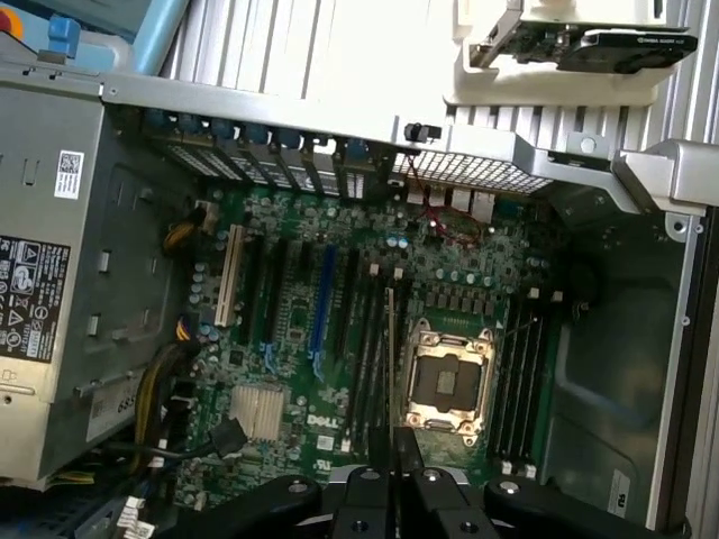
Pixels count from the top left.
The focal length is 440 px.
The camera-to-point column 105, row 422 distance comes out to 30 cm.
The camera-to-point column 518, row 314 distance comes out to 38 cm.
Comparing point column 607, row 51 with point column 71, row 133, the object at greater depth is point column 607, row 51.
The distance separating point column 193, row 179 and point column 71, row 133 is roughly 14 cm.
